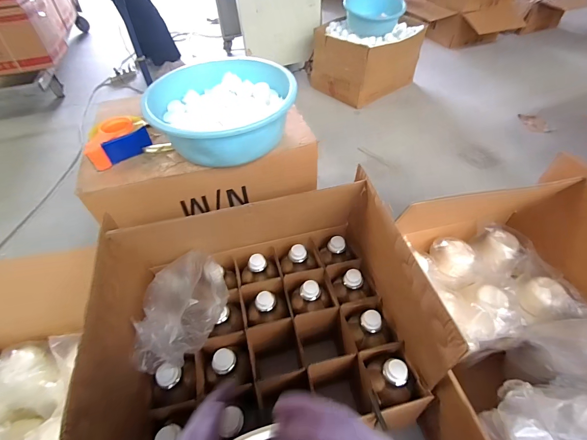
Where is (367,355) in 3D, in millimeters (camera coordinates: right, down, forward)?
(172, 314, 712)

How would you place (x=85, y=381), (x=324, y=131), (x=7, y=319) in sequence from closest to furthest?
(x=85, y=381) → (x=7, y=319) → (x=324, y=131)

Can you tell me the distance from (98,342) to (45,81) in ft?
5.373

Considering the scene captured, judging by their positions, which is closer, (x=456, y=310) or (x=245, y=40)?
(x=456, y=310)

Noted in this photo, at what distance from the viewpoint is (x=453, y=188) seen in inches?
50.92

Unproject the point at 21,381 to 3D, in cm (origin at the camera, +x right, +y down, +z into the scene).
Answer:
(-51.0, 30.3, 57.6)

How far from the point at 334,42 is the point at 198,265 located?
1.450m

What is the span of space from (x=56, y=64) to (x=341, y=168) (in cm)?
154.3

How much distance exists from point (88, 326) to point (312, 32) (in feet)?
6.139

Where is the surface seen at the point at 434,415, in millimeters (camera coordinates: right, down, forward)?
(300, 416, 651)

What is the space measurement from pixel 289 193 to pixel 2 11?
64.76 inches

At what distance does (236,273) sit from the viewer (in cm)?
81.2

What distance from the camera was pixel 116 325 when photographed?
564 millimetres

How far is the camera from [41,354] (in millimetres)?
591

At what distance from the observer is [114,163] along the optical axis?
27.46 inches

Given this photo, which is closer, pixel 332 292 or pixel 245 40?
pixel 332 292

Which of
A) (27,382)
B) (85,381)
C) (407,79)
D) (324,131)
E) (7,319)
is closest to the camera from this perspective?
(85,381)

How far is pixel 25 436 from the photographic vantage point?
1.711 feet

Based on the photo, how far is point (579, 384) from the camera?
644 mm

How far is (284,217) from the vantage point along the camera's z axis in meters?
0.875

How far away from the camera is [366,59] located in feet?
5.082

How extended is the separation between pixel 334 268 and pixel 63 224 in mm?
1142

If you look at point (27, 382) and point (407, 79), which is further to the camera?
point (407, 79)
